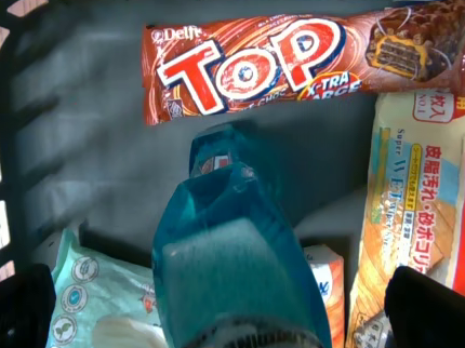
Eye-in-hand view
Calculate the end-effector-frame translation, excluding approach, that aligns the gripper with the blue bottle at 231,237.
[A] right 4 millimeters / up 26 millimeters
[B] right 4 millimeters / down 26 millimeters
[A]

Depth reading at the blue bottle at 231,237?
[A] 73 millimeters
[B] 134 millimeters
[A]

